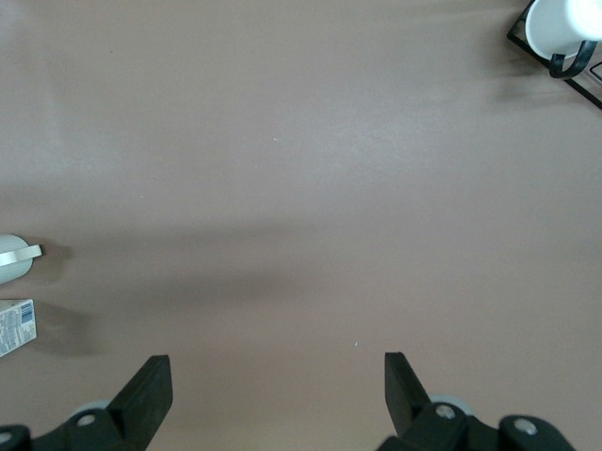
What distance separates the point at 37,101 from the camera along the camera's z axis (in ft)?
1.891

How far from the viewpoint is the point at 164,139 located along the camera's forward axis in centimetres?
58.1

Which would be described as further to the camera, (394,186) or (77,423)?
(394,186)

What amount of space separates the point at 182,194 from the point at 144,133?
113mm

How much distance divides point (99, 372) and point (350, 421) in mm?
458

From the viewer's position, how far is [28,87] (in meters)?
0.574

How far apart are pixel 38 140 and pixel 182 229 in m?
0.274

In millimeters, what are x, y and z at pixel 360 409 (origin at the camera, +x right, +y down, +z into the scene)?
(102, 325, 644)

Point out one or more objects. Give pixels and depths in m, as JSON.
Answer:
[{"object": "milk", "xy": [14, 323], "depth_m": 0.593}]

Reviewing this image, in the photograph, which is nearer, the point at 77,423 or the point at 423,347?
the point at 77,423

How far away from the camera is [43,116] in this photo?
58.0cm

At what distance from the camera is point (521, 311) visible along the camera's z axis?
611 mm

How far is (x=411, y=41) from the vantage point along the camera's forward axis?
0.551 metres

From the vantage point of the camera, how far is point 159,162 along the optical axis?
58.7 cm

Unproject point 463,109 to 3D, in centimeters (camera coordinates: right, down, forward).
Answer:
(24.9, -18.3, 56.4)

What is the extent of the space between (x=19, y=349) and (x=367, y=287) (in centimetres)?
62.3

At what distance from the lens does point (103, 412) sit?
0.106 metres

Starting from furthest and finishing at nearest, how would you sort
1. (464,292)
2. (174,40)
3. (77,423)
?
(464,292) → (174,40) → (77,423)
